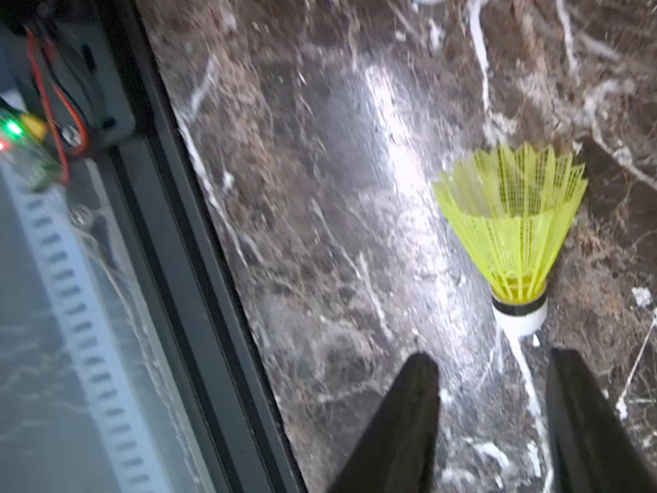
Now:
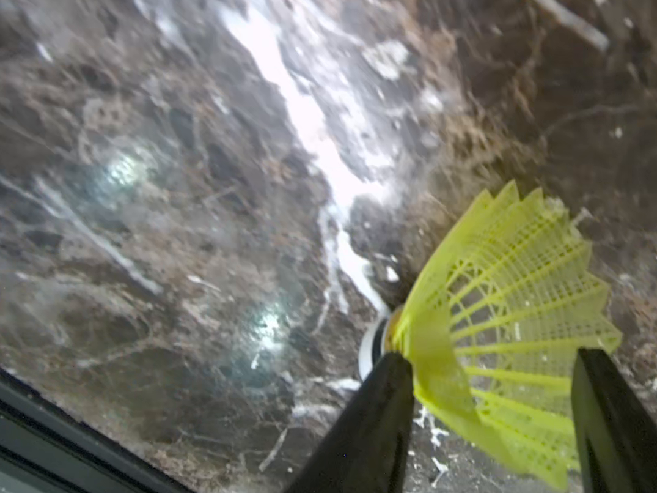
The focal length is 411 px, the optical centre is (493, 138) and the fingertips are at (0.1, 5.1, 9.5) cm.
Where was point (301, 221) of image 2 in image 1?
[488, 292]
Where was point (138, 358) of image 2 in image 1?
[356, 398]
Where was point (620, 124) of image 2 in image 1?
out of view
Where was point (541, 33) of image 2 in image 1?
[630, 184]
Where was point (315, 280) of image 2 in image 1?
[486, 340]
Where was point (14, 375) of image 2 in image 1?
[278, 404]
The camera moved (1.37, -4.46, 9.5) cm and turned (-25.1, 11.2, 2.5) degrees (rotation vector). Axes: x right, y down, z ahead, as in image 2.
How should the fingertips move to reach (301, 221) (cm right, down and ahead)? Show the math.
Match in image 1: (488, 292)
Lens distortion: small, but non-square pixels can throw off triangulation
Estimated depth ~ 12.6 cm
Right of the camera = (x - centre x) * depth / focal length = (301 - 493) * 12.6 / 411 = -5.9 cm
Down from the camera = (y - centre y) * depth / focal length = (221 - 138) * 12.6 / 411 = 2.5 cm
From the fingertips = (right, down, depth) - fingertips = (-5.9, 2.5, 12.6) - (0.1, 5.1, 9.5) = (-6.0, -2.6, 3.1) cm
Would the fingertips close on that exact spot? no
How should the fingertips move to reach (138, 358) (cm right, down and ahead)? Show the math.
Match in image 1: (356, 398)
Lens distortion: small
With the camera's turn undone = (356, 398) rotated by (25.1, -11.2, -2.5) degrees = (297, 207)
Parallax in x = 297 - 138 = 159 px
Pixels from centre = 297 - 493 = -196 px
Depth = (focal length * move right - pixels from centre * move ahead) / parallax = (411 * 1.37 - (-196) * 9.5) / 159 = (563.07 - (-1862)) / 159 = 2425.07 / 159 = 15.3 cm
Right of the camera ~ -13.3 cm
Down from the camera ~ 7.7 cm
From the fingertips = (right, down, depth) - fingertips = (-13.3, 7.7, 15.3) - (0.1, 5.1, 9.5) = (-13.4, 2.6, 5.8) cm
Would the fingertips close on that exact spot? no
